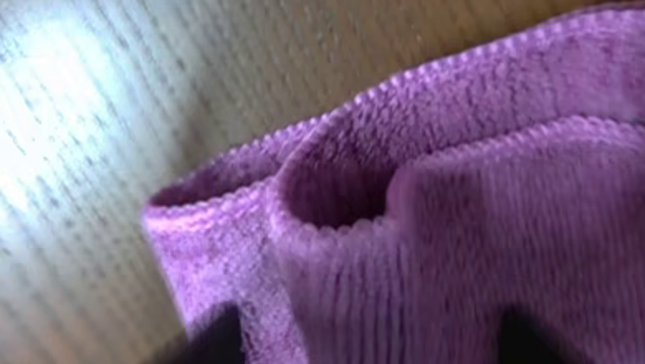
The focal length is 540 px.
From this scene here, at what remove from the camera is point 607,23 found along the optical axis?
0.365 ft

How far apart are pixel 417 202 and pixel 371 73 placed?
0.102 feet

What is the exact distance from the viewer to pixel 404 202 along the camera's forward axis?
11.9 centimetres

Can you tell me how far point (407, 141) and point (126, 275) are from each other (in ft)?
0.26

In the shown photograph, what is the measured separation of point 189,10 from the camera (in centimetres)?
12.0

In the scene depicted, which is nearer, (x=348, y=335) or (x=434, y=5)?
(x=348, y=335)

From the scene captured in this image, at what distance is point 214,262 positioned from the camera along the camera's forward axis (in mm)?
128

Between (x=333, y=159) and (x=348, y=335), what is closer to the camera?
(x=348, y=335)

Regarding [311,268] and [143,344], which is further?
[143,344]

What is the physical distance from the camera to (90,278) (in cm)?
14.2

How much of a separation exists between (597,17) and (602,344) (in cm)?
7.9

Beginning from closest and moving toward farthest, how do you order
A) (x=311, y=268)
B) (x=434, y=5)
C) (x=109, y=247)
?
1. (x=311, y=268)
2. (x=434, y=5)
3. (x=109, y=247)

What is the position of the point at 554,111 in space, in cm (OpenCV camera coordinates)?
(5.6, -1.7, 12.4)

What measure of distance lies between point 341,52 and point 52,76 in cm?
6.7

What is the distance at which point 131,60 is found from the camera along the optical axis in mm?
124

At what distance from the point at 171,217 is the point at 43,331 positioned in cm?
5.2

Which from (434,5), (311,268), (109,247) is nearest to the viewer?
(311,268)

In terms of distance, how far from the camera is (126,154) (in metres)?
0.13

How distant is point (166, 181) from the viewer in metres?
0.13

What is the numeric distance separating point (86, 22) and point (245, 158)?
4.6 cm

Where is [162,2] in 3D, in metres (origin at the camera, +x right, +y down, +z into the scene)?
(-0.035, -0.040, 0.120)

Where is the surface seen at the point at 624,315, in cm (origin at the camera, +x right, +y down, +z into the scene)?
(7.4, 3.3, 12.8)

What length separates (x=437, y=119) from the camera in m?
0.12
